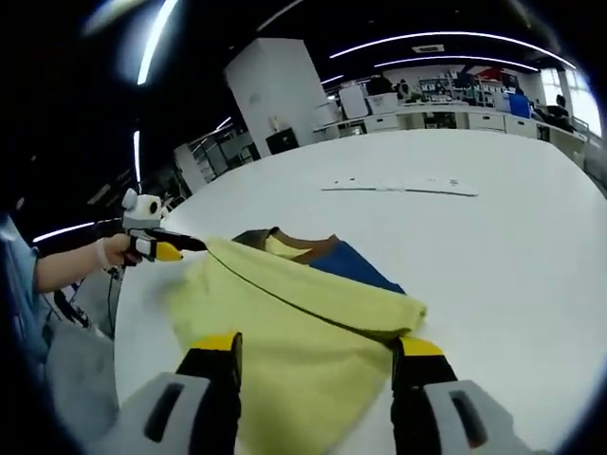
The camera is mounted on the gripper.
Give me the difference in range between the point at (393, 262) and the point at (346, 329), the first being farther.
It's 5.6 cm farther away.
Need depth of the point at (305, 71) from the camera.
Estimated at 227.6 cm.
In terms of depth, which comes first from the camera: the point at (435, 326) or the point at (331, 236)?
The point at (435, 326), I think.
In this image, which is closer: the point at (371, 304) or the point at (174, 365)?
The point at (371, 304) is closer to the camera.
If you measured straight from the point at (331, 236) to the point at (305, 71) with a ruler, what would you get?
Best guess: 336.7 cm.
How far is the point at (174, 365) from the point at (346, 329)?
20.7 cm or so.
